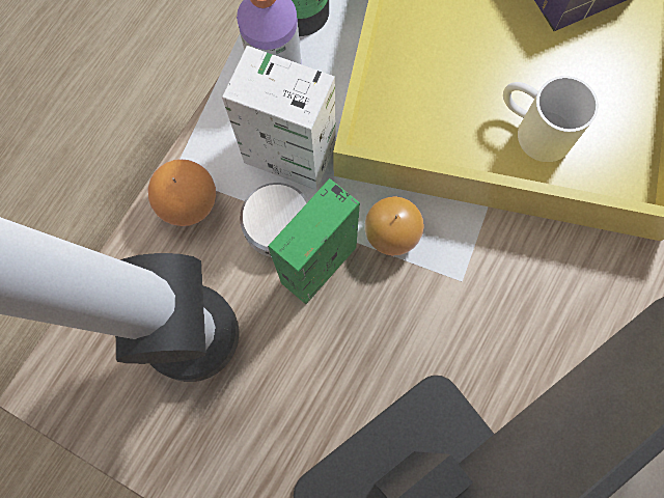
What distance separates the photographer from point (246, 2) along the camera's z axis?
79.3 centimetres

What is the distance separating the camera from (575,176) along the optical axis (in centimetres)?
87.2

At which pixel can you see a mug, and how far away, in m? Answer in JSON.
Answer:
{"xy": [560, 109], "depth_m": 0.876}

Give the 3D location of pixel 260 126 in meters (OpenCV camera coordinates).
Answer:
(-0.075, -0.129, 0.748)

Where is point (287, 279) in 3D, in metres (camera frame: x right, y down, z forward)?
(-0.048, 0.033, 0.772)

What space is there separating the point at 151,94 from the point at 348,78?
995 mm

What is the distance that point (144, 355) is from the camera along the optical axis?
642mm

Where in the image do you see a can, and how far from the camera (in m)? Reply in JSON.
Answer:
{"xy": [269, 213], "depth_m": 0.830}

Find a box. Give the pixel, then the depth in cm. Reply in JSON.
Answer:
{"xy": [316, 241], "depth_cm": 68.4}

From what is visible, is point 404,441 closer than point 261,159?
Yes

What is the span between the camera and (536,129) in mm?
822

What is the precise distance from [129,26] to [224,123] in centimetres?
108.7

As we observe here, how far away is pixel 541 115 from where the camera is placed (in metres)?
0.798

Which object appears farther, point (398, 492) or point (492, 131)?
point (492, 131)

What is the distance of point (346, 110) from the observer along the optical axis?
0.820m

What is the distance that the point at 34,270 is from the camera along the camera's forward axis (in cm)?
47.5

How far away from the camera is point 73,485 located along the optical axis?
1531 mm

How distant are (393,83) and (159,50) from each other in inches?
42.48

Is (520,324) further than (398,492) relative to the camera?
Yes

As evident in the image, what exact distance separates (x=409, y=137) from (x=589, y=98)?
21.4 cm
